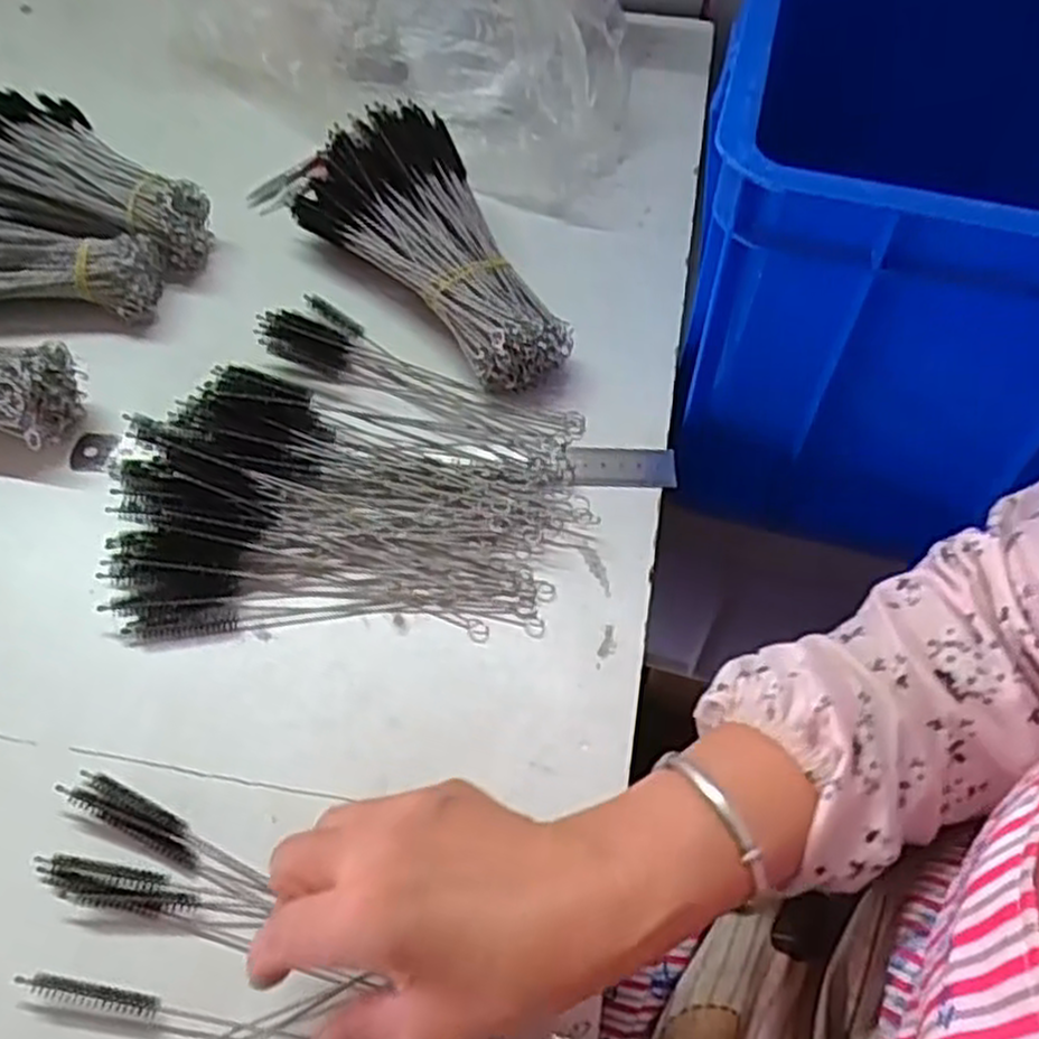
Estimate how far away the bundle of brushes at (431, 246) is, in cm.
54.9
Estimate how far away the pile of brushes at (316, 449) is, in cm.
48.2
